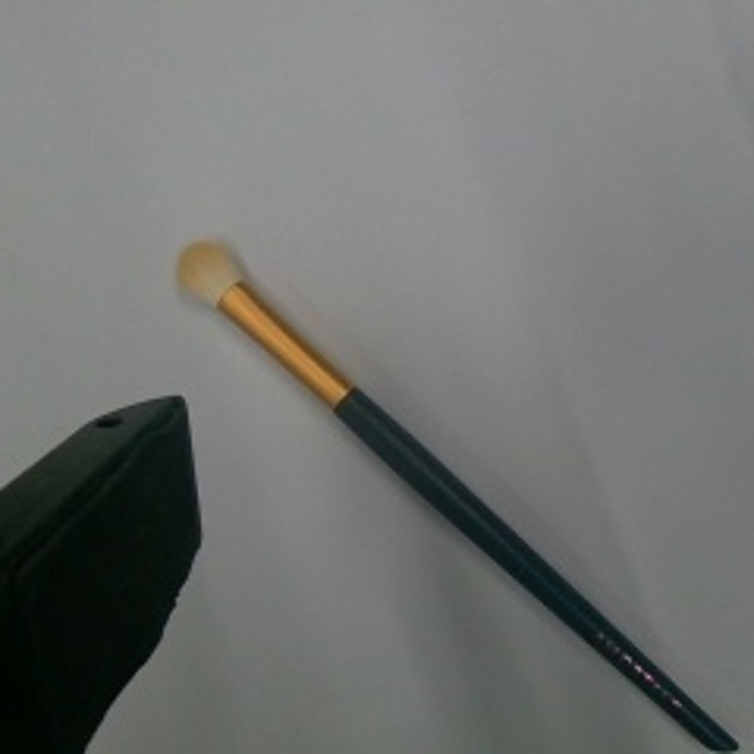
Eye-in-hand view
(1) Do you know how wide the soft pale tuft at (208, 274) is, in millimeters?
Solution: Just about 11 mm.
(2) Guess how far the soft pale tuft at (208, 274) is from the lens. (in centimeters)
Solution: The soft pale tuft at (208, 274) sits about 14.5 cm away.
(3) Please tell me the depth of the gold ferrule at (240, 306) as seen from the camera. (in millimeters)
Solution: Roughly 145 mm from the viewpoint.
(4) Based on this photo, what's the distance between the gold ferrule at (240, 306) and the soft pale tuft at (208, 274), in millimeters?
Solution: Best guess: 10 mm.
